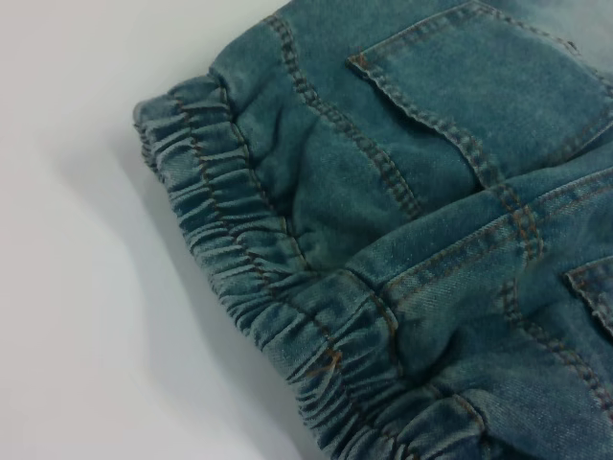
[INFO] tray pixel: No tray in this image.
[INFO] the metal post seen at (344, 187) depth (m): Not found.
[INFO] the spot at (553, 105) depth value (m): 0.30
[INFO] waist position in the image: (250, 278)
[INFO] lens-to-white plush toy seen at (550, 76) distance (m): No white plush toy in view.
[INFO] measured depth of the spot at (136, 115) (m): 0.26
